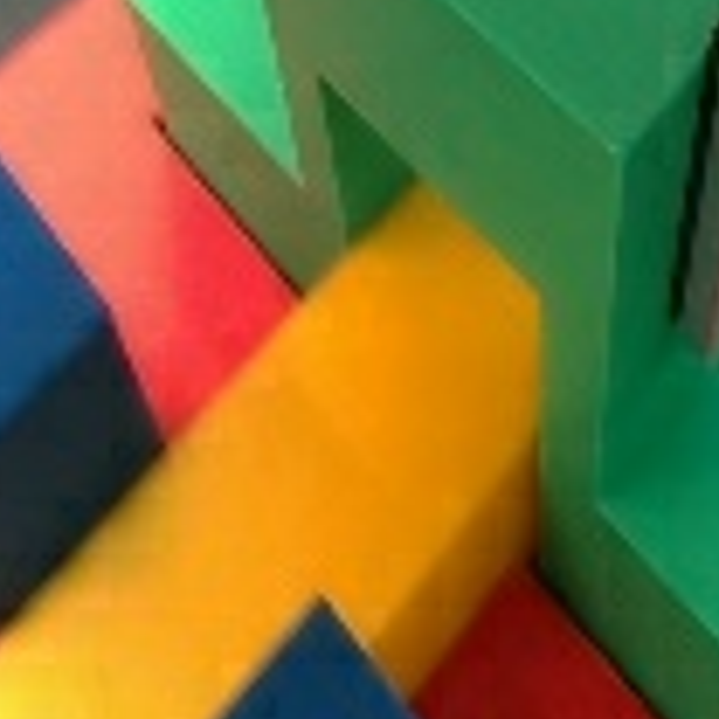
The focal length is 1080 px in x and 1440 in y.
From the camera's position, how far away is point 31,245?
0.474 feet

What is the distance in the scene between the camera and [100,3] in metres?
0.23

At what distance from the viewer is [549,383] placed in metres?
0.14

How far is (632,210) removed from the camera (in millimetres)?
108

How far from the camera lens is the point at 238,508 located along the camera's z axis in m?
0.15

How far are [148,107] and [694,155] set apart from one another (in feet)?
0.45

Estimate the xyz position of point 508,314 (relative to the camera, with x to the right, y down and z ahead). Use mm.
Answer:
(23, -5, 162)

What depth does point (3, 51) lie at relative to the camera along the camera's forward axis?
12.09 inches

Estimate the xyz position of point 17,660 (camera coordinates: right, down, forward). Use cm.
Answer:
(-4.5, 3.0, 15.0)

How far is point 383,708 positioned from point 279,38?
76 mm

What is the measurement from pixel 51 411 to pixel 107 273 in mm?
68

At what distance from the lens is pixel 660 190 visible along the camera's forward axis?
0.11 metres

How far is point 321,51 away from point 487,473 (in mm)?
49

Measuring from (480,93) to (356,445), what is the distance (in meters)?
0.05

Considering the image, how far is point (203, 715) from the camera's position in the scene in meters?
0.14

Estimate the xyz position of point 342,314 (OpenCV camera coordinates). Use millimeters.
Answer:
(-2, -5, 165)

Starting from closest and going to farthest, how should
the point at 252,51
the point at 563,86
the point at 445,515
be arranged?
1. the point at 563,86
2. the point at 445,515
3. the point at 252,51

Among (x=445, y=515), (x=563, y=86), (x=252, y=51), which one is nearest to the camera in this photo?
(x=563, y=86)

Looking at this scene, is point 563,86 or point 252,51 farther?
point 252,51

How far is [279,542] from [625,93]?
2.83 inches

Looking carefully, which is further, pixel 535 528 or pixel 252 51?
pixel 252 51

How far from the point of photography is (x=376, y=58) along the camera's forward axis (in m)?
0.13
